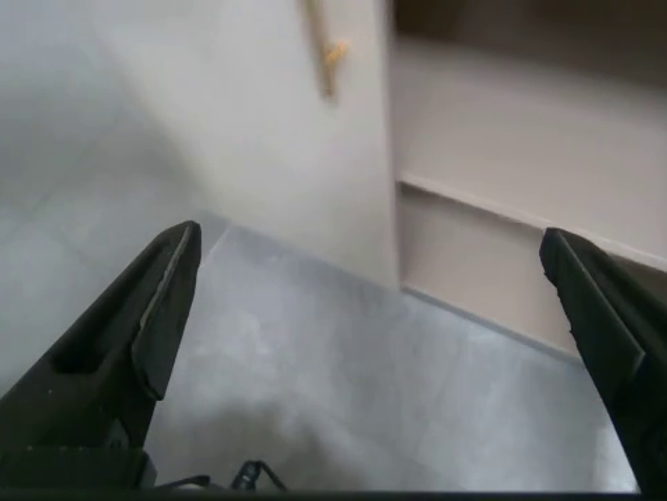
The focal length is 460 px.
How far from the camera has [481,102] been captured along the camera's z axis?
0.57 meters

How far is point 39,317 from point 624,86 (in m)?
0.89

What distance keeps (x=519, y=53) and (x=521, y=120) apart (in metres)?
0.12

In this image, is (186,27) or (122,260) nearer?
(186,27)

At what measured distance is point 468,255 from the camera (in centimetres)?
76.9

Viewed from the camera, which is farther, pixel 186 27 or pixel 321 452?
pixel 321 452

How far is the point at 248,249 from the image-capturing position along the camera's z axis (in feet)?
3.27

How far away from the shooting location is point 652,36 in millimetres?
572

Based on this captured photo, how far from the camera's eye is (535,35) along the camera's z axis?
607 mm

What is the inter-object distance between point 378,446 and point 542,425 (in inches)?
10.70

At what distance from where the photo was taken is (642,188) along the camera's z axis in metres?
0.48

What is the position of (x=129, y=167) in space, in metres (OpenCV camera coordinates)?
(-0.327, -0.133, 0.735)

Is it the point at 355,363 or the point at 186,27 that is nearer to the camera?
the point at 186,27

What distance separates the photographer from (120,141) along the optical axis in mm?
700

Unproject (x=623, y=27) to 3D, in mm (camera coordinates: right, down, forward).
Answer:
(381, -294, 587)

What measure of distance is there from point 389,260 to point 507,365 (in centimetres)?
30.5

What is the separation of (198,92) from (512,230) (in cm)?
54.1

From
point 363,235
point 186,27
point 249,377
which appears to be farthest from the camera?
point 249,377

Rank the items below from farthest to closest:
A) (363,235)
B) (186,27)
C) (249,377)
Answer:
(249,377)
(363,235)
(186,27)

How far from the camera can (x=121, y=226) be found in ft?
2.54

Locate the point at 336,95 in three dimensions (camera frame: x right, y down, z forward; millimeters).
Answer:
(3, -146, 426)

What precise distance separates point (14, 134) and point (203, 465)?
60.2cm

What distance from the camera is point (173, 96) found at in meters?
0.58
